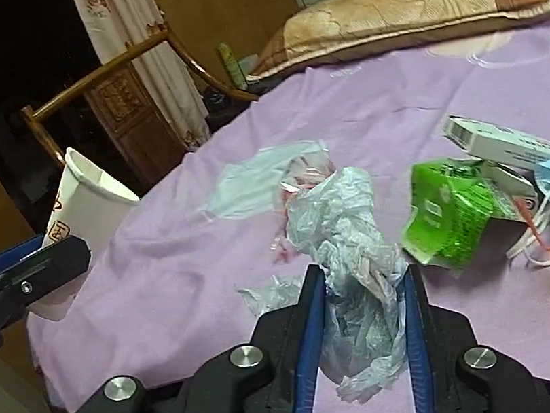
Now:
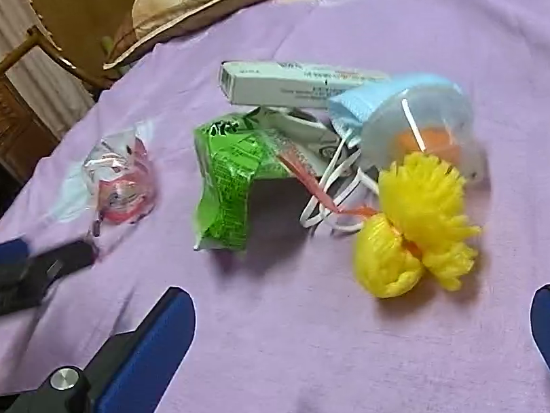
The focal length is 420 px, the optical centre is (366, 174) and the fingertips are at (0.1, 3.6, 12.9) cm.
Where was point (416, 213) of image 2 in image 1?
out of view
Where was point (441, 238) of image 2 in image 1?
out of view
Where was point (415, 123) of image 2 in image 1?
out of view
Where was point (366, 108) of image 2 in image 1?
out of view
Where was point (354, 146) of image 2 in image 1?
out of view
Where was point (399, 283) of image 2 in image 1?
out of view
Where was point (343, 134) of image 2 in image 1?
[546, 191]
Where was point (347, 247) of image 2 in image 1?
[543, 276]
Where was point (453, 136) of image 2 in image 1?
out of view
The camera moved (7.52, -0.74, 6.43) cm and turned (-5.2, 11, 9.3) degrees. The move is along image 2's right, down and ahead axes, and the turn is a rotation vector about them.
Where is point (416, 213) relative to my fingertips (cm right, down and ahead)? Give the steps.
Match in image 1: out of view, so can't triangulate
Depth: about 14.7 cm
Right of the camera = (x - centre x) * depth / focal length = (416 - 366) * 14.7 / 420 = 1.8 cm
Down from the camera = (y - centre y) * depth / focal length = (213 - 174) * 14.7 / 420 = 1.4 cm
From the fingertips = (right, down, depth) - fingertips = (1.8, 1.4, 14.7) - (0.1, 3.6, 12.9) = (1.7, -2.2, 1.8) cm
Between the fingers? no
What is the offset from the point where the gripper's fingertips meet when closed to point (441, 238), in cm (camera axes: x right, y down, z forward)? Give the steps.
Match in image 1: out of view, so can't triangulate
Depth: about 14.6 cm
Right of the camera = (x - centre x) * depth / focal length = (441 - 366) * 14.6 / 420 = 2.6 cm
Down from the camera = (y - centre y) * depth / focal length = (238 - 174) * 14.6 / 420 = 2.2 cm
From the fingertips = (right, down, depth) - fingertips = (2.6, 2.2, 14.6) - (0.1, 3.6, 12.9) = (2.5, -1.4, 1.7) cm
Between the fingers? no
